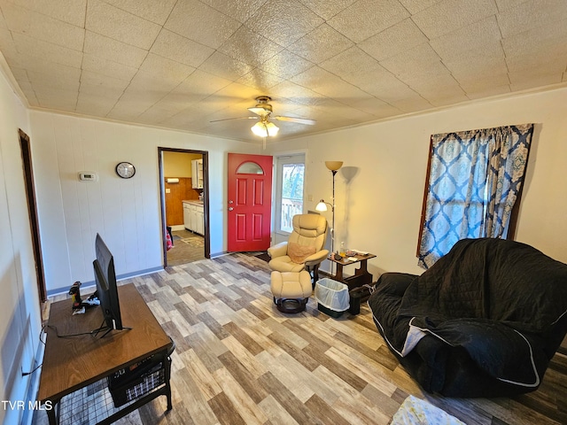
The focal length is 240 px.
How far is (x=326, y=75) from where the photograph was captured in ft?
5.87

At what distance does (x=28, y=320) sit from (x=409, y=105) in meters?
3.87

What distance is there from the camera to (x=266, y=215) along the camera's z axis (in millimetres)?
4863

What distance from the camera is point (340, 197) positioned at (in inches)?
143

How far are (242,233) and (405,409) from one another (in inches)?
151

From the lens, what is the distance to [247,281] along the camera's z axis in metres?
3.48

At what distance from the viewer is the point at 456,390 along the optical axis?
5.05 ft

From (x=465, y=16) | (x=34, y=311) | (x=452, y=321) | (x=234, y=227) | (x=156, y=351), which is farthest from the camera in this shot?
(x=234, y=227)

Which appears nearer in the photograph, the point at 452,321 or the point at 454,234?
the point at 452,321

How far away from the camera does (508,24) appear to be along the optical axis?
1191mm

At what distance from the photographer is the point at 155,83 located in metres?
2.00

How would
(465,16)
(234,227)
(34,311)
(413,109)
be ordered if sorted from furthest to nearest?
1. (234,227)
2. (413,109)
3. (34,311)
4. (465,16)

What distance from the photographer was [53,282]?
9.84ft

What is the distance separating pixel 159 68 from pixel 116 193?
2.33 meters

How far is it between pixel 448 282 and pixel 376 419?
4.14 feet

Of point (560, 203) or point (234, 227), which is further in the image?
point (234, 227)

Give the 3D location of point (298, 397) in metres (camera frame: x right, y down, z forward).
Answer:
(0.10, 1.28, 1.63)

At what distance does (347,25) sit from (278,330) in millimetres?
2467

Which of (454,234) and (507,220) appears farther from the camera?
(454,234)

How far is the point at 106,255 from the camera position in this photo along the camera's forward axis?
1.45m

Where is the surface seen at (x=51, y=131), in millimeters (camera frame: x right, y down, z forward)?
(-2781, -973, 2830)

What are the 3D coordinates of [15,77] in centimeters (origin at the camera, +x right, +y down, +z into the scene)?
(-211, -106, 186)

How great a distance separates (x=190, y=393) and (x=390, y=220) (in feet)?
8.95
